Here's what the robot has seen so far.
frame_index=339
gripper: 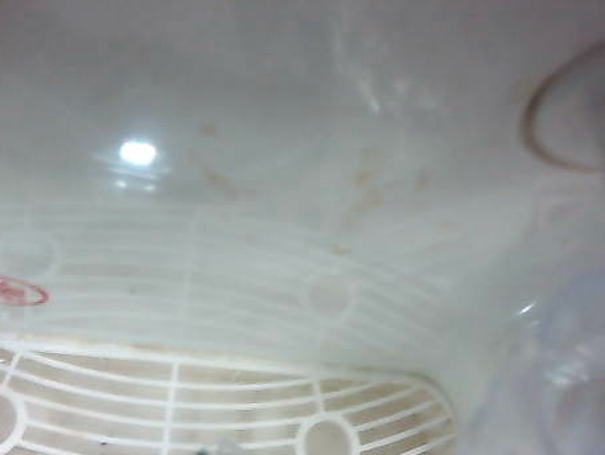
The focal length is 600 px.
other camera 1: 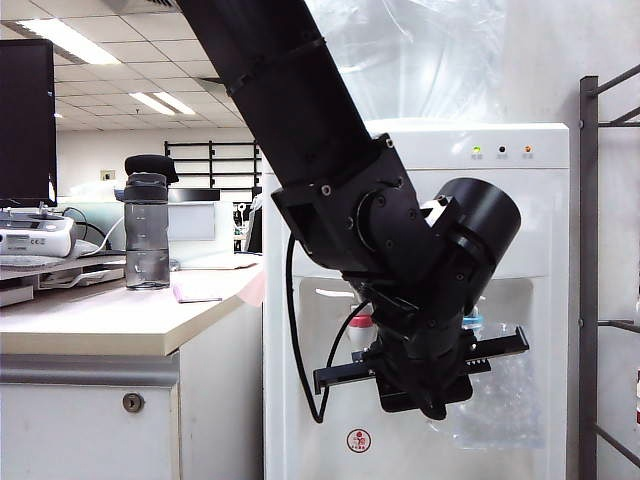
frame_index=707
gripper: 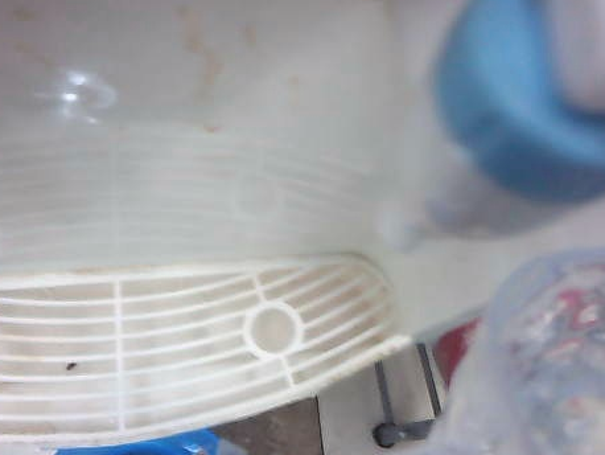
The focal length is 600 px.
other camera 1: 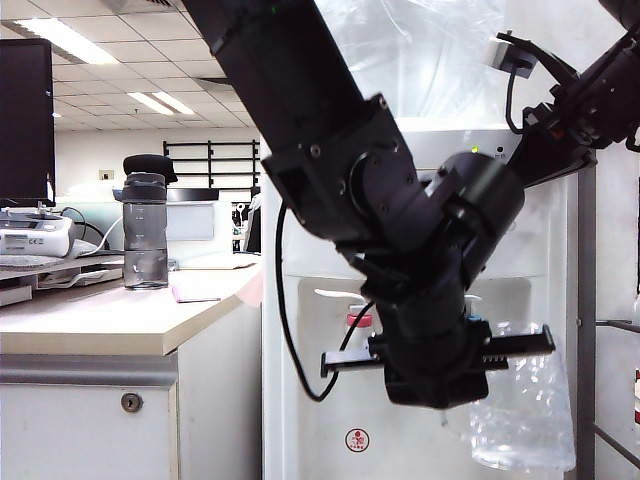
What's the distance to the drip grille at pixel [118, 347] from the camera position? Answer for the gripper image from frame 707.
229 mm.
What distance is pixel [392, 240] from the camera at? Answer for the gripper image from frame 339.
131 mm.
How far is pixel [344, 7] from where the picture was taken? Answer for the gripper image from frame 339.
73 mm.
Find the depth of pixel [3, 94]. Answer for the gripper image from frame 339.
89 mm.
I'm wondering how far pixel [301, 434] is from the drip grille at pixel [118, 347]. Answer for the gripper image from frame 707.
576 mm.
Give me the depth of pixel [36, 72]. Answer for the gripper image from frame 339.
85 mm.
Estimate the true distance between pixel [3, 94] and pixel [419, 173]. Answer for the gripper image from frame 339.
69 mm.
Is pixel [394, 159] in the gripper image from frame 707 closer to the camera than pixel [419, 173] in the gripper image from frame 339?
No.
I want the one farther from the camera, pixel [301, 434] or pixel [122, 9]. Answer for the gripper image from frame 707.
Pixel [301, 434].
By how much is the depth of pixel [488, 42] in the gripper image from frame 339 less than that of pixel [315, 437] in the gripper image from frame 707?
683 mm.
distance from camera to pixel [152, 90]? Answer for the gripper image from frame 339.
88 mm.
